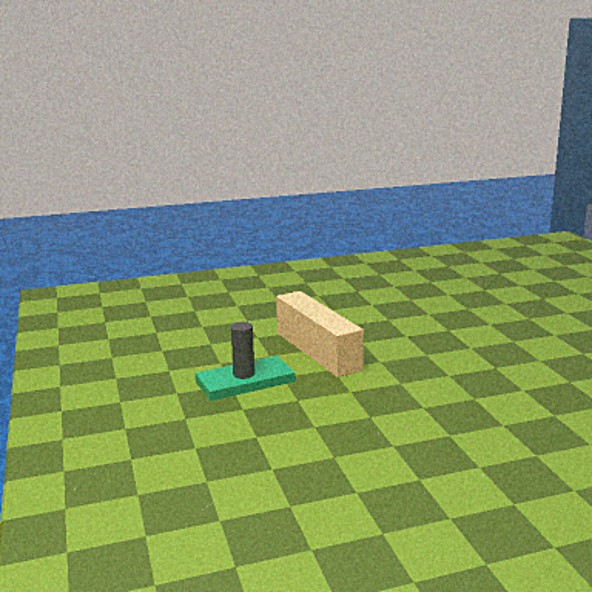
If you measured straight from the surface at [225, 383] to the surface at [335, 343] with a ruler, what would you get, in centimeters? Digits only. 10.1
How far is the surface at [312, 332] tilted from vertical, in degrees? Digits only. 0
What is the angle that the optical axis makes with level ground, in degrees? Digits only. 20
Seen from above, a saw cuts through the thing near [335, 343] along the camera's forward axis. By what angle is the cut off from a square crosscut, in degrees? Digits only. 62
